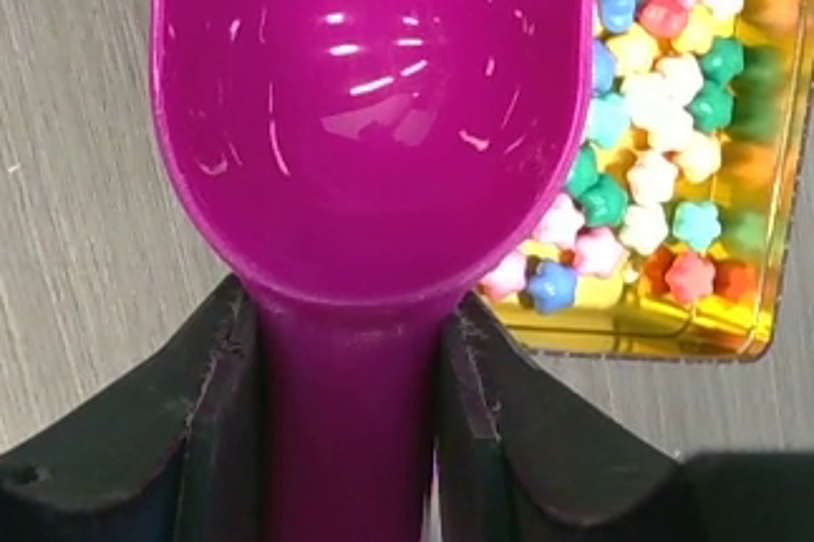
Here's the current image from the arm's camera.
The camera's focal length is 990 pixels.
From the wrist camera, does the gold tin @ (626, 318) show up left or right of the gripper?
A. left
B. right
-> B
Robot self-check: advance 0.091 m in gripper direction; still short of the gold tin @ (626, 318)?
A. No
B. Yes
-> B
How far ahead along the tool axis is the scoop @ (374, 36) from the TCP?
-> 20 mm
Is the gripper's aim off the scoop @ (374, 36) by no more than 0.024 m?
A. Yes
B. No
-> B
